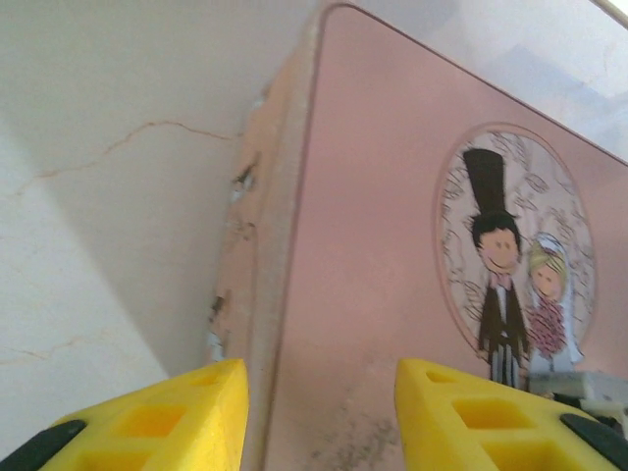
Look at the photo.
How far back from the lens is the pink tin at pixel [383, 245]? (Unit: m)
0.134 meters
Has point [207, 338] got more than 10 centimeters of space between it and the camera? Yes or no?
yes
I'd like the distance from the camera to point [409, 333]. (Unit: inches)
5.3 inches
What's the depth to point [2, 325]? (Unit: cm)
14.8 centimeters
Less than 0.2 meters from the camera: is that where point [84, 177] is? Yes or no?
yes
